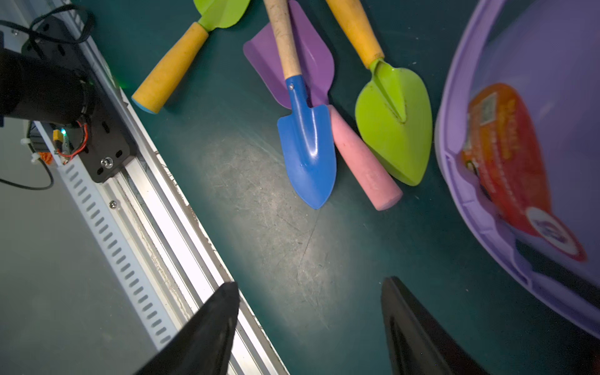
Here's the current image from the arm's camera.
Prompt: Suppose the lime-green trowel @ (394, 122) and the pale wooden trowel handle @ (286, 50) swapped positions. From the camera's view, which side of the pale wooden trowel handle would the lime-green trowel sit on, left or right?
Response: left

Prompt: Which way do you tap the pale wooden trowel handle, right or left in this view, to open the gap between it and the lime-green trowel?
Response: left

Prompt: If rows were numbered upward starting from the bottom edge, which of the lime-green trowel or the pale wooden trowel handle would be in a higher-numbered row?
Response: the pale wooden trowel handle

